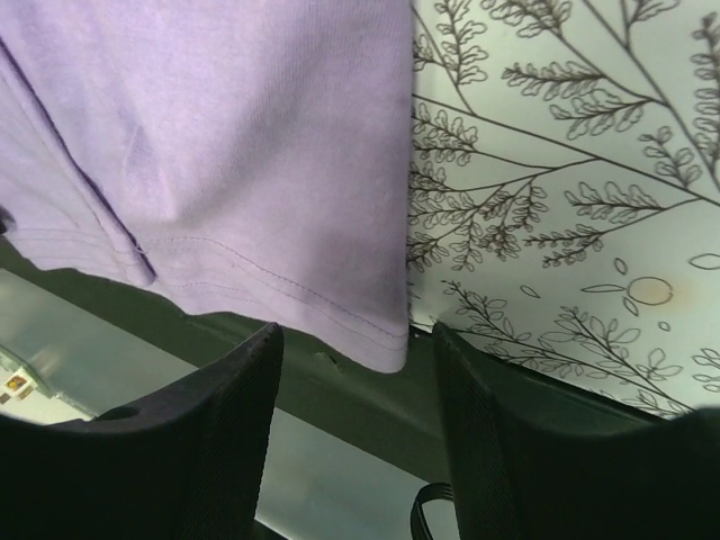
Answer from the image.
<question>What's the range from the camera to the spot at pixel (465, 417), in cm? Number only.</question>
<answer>10.5</answer>
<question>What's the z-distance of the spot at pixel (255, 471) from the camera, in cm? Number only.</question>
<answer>11.4</answer>
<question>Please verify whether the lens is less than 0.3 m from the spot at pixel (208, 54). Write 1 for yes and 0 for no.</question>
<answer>1</answer>
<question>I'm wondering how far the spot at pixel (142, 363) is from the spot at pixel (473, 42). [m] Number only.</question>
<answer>0.342</answer>
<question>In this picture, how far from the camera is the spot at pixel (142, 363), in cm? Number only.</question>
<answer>34.4</answer>
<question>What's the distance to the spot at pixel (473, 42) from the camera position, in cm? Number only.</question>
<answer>8.5</answer>
